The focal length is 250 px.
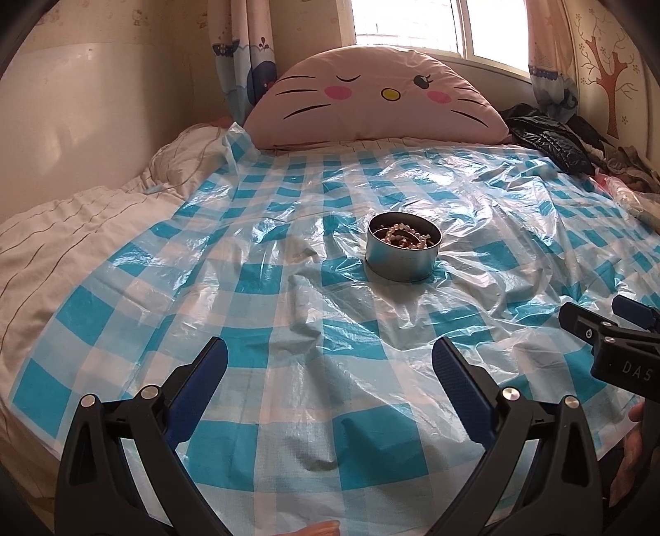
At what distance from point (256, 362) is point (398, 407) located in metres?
0.13

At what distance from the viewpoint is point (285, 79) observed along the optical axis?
2.546 feet

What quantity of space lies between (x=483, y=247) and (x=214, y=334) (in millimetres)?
370

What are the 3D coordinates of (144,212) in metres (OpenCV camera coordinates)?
(-0.333, -0.103, 0.368)

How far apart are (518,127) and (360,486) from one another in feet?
4.18

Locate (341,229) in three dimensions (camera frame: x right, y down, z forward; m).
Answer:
(0.021, -0.060, 0.386)

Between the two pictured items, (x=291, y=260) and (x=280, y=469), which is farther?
(x=291, y=260)

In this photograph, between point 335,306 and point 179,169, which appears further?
point 179,169

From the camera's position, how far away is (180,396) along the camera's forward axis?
66 millimetres

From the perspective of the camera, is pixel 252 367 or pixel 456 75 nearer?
pixel 252 367

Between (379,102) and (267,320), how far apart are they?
882 mm

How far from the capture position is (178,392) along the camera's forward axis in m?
0.07

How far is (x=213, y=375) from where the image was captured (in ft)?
0.30

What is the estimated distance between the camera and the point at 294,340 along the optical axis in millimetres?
231

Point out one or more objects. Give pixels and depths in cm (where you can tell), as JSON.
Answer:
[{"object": "blue-and-white checked plastic sheet", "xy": [289, 296], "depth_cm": 29.3}, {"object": "pink cat-face pillow", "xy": [371, 98], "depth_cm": 77.8}, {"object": "white quilt", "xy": [74, 230]}, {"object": "round metal tin", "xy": [402, 261], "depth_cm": 29.2}]

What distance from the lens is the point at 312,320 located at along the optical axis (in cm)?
24.9

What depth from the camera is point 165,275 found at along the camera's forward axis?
0.29 metres

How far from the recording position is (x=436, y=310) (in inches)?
9.94
